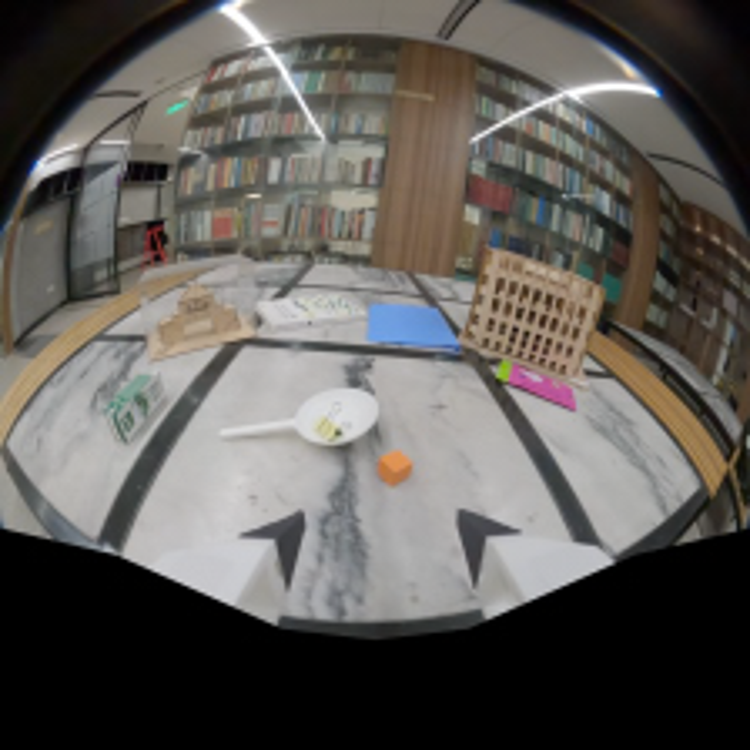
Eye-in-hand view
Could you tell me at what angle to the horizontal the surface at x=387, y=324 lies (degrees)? 3
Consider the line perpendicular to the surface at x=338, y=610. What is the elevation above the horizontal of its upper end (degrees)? 90
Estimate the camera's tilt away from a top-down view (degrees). 61
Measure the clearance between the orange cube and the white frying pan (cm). 4.4
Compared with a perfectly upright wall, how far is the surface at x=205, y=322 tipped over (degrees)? 5
